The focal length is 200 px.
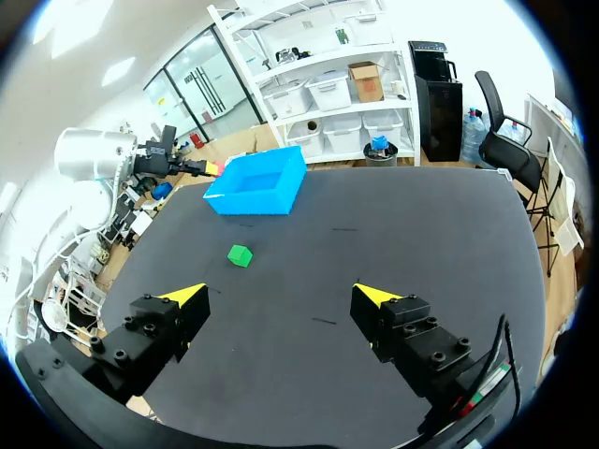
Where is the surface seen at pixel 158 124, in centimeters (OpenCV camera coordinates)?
(-325.7, -235.0, 379.6)

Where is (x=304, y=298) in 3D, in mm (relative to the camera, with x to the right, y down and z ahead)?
(25, 122, 281)

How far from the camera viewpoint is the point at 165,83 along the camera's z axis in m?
3.017

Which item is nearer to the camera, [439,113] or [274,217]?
[274,217]

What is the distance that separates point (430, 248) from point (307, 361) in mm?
245

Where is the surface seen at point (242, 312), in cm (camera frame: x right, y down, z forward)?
(-7.6, 16.0, 30.0)

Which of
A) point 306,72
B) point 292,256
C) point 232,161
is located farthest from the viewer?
point 306,72

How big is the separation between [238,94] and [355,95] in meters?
2.774

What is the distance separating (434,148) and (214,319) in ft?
5.776

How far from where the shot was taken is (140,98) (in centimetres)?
318.0

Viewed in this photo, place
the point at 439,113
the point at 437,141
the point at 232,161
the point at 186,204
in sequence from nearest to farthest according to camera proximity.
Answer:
1. the point at 232,161
2. the point at 186,204
3. the point at 439,113
4. the point at 437,141

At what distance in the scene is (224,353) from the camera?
256 millimetres

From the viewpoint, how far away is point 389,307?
6.8 centimetres

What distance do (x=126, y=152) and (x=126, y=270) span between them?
0.526 meters

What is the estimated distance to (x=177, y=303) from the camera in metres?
0.072

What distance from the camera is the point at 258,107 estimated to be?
3264mm

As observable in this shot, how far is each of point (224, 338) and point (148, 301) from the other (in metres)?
0.272

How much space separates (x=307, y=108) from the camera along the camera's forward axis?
1.320 meters

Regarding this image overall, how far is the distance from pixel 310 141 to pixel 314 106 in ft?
1.007

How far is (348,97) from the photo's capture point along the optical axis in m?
1.098

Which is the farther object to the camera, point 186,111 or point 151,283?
point 186,111

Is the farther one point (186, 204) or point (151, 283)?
point (186, 204)

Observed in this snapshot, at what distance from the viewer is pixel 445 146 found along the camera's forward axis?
3.748 feet
